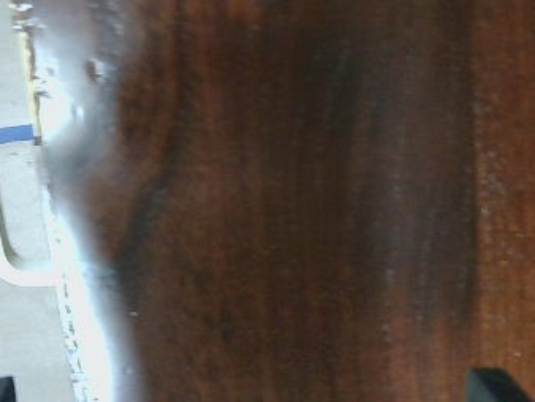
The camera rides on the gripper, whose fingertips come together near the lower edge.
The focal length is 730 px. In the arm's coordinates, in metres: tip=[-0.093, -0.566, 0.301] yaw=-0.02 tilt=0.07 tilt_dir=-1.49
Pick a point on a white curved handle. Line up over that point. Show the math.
White curved handle: at (24, 273)
Spot straight below the gripper: (214, 242)
Error right in the image: about -0.078 m
Error up in the image: about -0.032 m
Image right, in the arm's axes = (cos(yaw), sin(yaw)) = (cos(-0.02), sin(-0.02)) = (1.000, -0.020)
Image up, in the arm's axes = (-sin(yaw), cos(yaw)) = (0.020, 1.000)
Move = error right * image right + error up * image up = -0.078 * (1.000, -0.020) + (-0.032) * (0.020, 1.000) = (-0.079, -0.030) m
New position = tip + move = (-0.093, -0.566) + (-0.079, -0.030) = (-0.172, -0.596) m
Distance to move = sqrt((-0.079)^2 + (-0.030)^2) = 0.085 m
Already lined up (within 0.02 m)? 0.085 >= 0.02, so no
